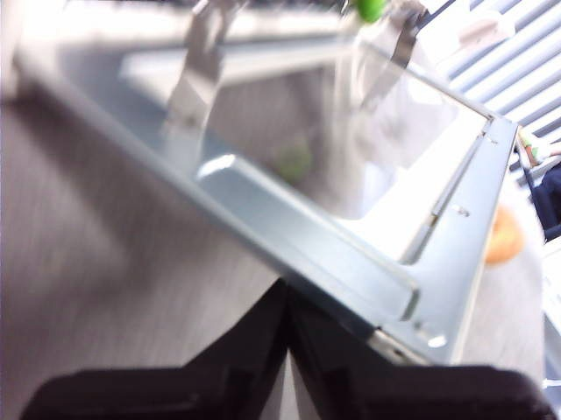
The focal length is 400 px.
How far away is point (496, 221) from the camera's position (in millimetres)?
368

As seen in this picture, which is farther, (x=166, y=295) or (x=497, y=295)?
(x=497, y=295)

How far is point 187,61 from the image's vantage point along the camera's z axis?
6.53 inches

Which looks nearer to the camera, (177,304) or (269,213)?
(269,213)

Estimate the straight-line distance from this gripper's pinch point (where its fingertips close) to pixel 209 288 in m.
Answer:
0.080

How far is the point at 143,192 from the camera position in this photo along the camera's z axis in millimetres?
191

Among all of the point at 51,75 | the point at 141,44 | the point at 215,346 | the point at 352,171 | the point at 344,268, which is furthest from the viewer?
the point at 352,171

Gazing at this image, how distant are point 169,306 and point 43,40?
0.115m

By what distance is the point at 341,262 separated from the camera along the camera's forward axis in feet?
0.369

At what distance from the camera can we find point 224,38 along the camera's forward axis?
0.707ft

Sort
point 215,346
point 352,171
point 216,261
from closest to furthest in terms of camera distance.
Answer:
point 215,346 → point 216,261 → point 352,171

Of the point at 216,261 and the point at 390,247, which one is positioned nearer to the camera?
the point at 390,247

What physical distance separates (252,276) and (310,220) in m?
0.101

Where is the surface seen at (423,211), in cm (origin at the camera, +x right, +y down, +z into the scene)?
(5.8, 0.0, 17.0)

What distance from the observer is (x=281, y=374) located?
0.109 meters

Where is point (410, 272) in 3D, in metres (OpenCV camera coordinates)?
(0.038, 0.019, 0.122)

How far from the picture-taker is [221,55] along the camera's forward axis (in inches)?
7.85

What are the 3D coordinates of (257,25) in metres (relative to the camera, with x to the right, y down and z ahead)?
(-0.018, -0.112, 0.242)

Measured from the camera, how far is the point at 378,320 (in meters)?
0.101

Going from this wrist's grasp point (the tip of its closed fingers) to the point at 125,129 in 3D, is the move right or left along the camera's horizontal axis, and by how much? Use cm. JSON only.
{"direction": "left", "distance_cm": 5.0}

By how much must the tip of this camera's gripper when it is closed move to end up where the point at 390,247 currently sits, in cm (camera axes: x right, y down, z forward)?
(3.8, -1.6, 2.7)

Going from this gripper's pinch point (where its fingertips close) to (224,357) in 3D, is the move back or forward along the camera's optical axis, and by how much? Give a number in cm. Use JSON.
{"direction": "back", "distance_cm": 4.1}

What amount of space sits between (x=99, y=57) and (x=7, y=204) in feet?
0.215

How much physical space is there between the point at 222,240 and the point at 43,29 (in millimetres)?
119

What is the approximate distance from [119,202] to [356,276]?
0.396ft

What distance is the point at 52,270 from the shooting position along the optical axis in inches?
5.96

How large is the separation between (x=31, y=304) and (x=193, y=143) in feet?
0.274
